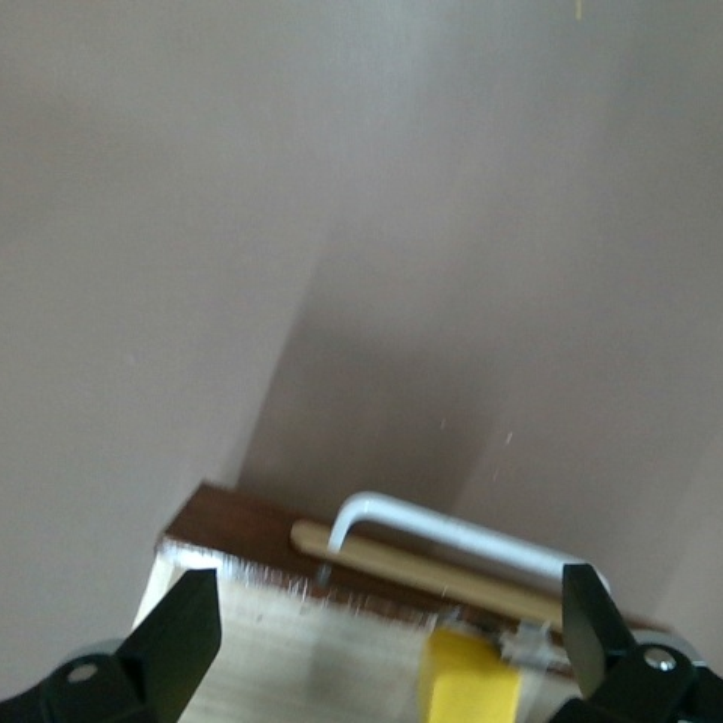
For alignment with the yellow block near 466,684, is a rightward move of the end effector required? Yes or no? Yes.
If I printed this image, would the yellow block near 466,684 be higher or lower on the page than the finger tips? The yellow block near 466,684 is lower in the image.
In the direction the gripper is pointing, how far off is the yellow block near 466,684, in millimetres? 138 millimetres or so.
